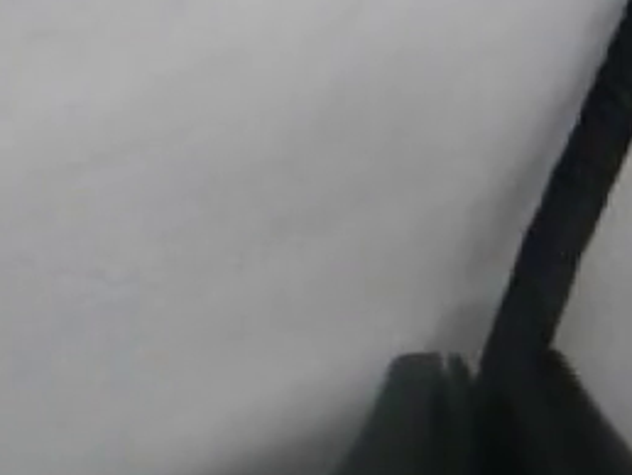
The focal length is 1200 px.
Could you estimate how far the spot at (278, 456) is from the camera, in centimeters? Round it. About 15 cm.
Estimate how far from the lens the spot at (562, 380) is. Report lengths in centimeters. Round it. About 11 cm.
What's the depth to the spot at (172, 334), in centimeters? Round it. About 15 cm.
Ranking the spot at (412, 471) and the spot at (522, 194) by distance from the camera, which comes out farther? The spot at (522, 194).
